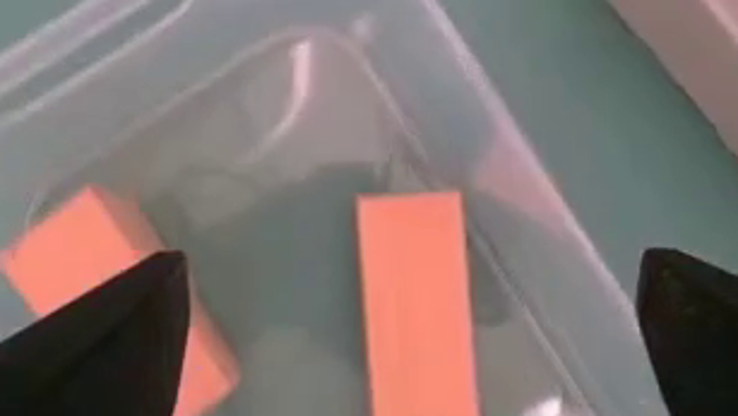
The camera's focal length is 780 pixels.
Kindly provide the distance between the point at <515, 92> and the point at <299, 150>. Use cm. 6.9 cm.
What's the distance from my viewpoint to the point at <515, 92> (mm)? 241 mm.
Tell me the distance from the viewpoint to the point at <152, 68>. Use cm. 20.6 cm.
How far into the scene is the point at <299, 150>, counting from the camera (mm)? 240 mm.
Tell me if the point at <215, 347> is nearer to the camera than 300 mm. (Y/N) Y.
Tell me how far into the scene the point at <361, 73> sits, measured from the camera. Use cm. 24.0 cm.
